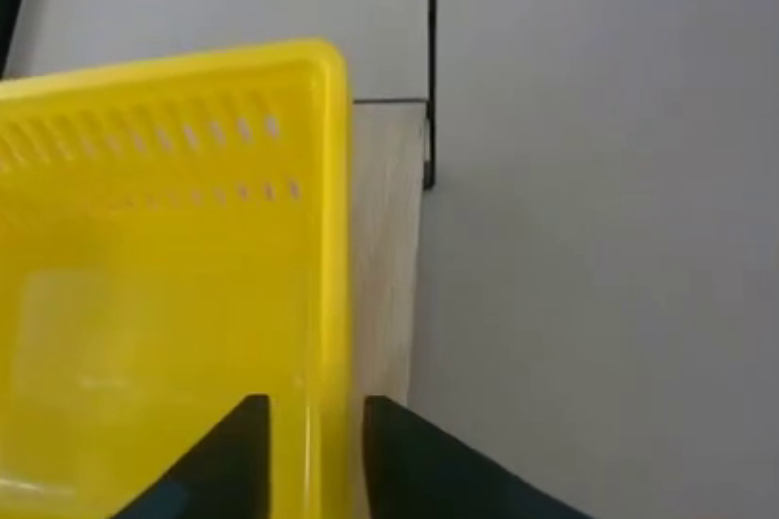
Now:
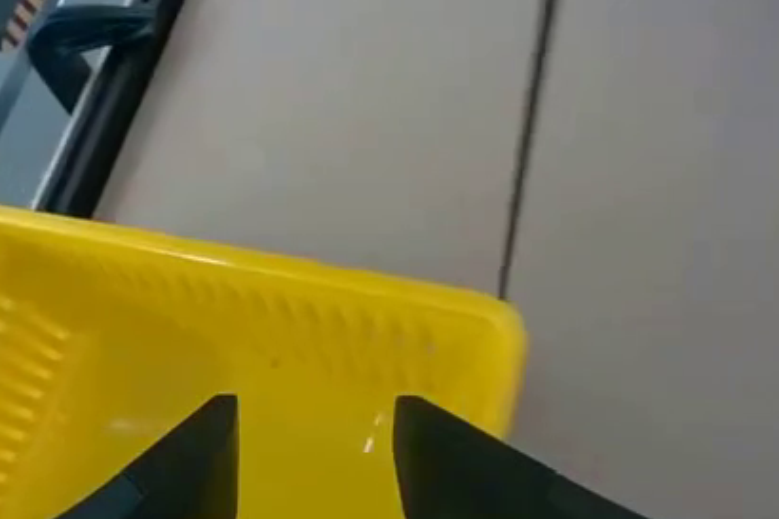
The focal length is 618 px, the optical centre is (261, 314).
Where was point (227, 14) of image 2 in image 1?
out of view
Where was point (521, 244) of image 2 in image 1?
[446, 57]
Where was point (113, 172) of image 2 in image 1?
[7, 58]
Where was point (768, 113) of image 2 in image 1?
out of view
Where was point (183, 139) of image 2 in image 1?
[78, 10]
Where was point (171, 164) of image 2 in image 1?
[69, 38]
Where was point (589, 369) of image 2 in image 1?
[528, 168]
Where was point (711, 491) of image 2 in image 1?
[656, 263]
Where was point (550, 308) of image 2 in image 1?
[482, 116]
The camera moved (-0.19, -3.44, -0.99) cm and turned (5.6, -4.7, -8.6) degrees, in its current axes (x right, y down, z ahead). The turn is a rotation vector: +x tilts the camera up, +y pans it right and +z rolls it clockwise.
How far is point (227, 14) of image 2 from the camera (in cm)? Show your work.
Match in image 1: out of view, so can't triangulate
Depth by eye ≈ 34.3 cm
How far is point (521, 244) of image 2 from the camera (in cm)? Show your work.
Match in image 1: (446, 57)
Lens distortion: small
Without the rotation = (446, 57) rotated by (-5.6, 4.7, 8.6) degrees = (528, 152)
Parallax in y = 152 - 244 = -92 px
Pixels from centre = 152 - 314 = -162 px
Depth = (focal length · move down - pixels from centre · move ahead) / parallax = (618 · (-3.44) - (-162) · (-0.99)) / (-92) = (-2125.92 - 160.38) / (-92) = -2286.3 / (-92) = 24.9 cm
